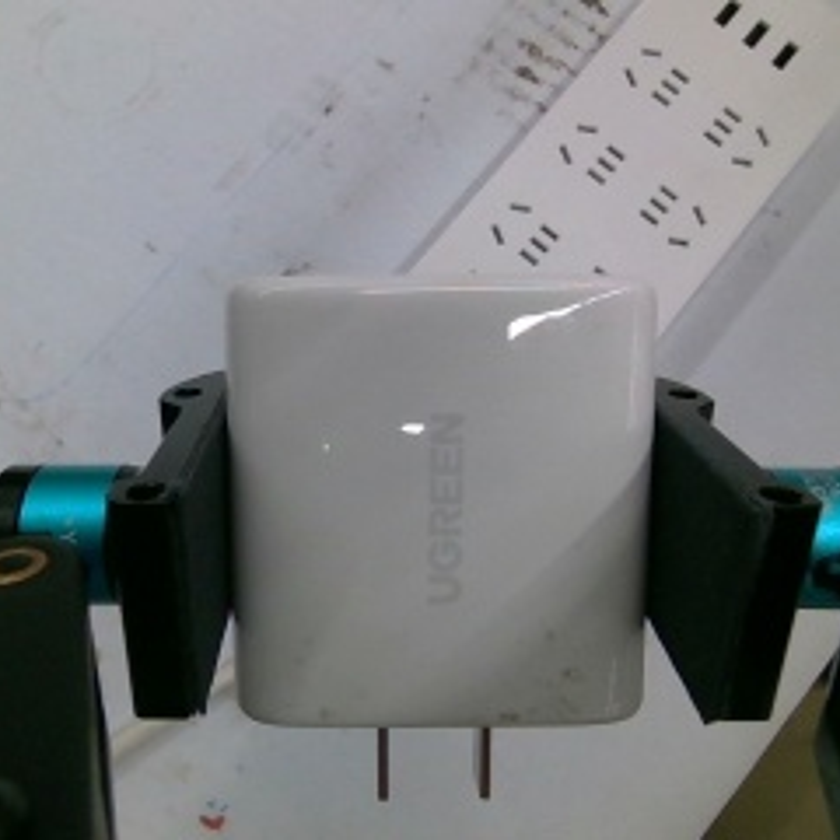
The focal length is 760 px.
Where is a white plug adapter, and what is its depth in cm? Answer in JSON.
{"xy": [439, 397], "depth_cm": 8.7}
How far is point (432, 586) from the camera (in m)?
0.09
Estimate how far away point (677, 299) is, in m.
0.28
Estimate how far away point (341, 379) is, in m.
0.09
